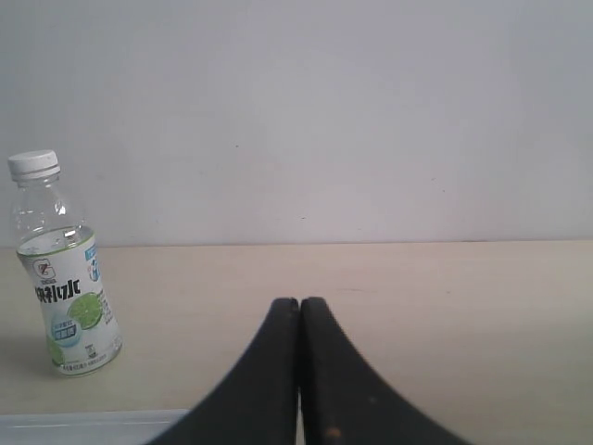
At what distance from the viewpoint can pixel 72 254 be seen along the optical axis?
1.352 feet

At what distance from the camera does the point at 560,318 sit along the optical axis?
508 mm

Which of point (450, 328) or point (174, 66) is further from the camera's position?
point (174, 66)

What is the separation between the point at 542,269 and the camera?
0.608m

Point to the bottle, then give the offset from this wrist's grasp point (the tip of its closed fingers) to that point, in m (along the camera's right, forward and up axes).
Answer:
[69,287], offset (-0.206, 0.299, -0.042)

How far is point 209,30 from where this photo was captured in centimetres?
63.6

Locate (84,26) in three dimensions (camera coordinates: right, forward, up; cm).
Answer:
(-29.5, 64.9, 25.0)

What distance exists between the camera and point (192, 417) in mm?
67

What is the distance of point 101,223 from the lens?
77.8 cm

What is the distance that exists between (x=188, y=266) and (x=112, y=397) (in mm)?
258

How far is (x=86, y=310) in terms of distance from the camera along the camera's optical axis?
43.3cm

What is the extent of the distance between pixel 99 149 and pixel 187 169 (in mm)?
141

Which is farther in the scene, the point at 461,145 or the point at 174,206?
the point at 174,206

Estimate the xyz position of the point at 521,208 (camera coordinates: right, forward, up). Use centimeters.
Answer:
(34.5, 70.2, -0.6)

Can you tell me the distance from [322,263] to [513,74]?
0.368 meters

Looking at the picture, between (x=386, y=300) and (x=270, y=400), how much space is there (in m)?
0.507

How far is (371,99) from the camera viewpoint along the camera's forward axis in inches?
25.81

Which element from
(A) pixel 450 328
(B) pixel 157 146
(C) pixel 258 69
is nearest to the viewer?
(A) pixel 450 328
